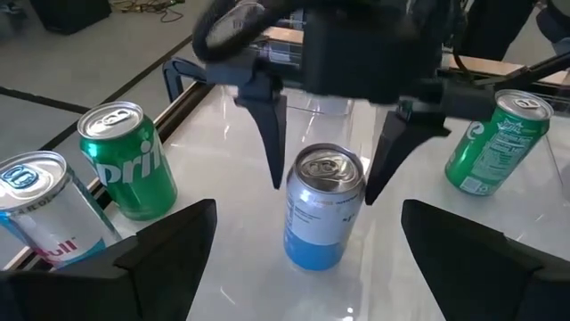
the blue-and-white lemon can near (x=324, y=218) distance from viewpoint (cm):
22.1
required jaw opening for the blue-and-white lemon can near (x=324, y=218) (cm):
5.8
